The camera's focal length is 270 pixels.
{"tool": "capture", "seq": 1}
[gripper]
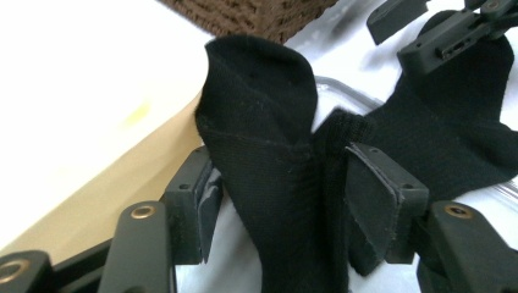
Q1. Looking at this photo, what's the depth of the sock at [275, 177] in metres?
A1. Around 0.091 metres.

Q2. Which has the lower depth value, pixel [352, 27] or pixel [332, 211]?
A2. Pixel [332, 211], by the look of it.

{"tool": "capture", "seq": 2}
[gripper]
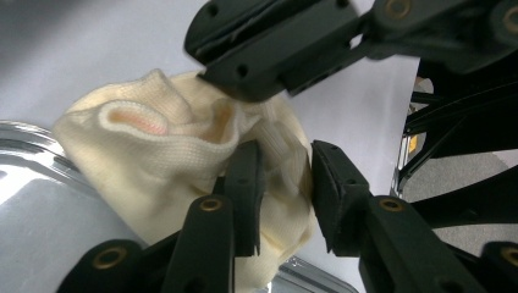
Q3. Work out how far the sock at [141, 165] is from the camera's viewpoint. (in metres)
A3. I'd say 0.071 metres.

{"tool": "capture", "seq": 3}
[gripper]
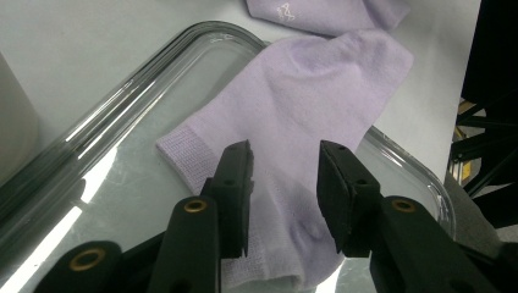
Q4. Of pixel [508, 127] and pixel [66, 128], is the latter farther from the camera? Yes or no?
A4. No

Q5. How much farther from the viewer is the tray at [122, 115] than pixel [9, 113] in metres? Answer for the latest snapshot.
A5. Around 0.041 metres, I think.

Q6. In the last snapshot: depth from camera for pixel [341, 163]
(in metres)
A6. It's about 0.084 metres away.

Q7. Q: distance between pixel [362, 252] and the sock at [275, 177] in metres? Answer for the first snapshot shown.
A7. Straight line: 0.060 metres.

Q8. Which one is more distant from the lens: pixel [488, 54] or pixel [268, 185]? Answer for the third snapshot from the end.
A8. I'd go with pixel [488, 54].

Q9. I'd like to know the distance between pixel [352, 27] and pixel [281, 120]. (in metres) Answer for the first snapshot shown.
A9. Around 0.178 metres, point to point.

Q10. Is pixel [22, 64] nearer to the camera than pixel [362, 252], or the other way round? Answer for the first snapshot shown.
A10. That's pixel [362, 252].

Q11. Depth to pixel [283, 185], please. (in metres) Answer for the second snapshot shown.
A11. That's 0.092 metres.

